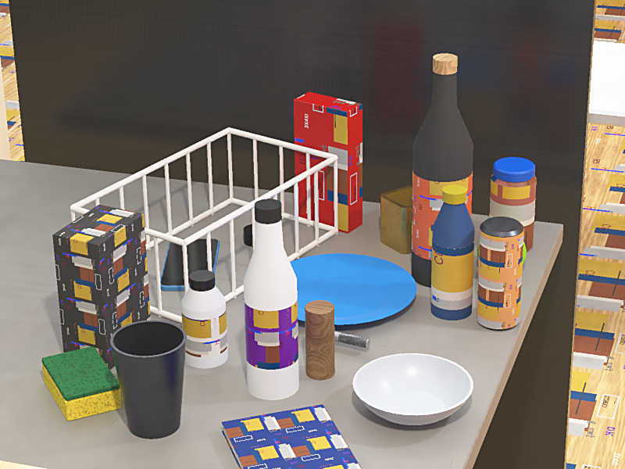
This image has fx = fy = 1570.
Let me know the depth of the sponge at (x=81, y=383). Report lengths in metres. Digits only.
1.76
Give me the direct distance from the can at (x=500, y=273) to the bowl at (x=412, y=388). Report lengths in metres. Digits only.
0.19
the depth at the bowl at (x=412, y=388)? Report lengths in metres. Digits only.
1.79
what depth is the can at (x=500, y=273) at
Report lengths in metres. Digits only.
1.88
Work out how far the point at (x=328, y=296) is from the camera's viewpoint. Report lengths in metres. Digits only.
2.00
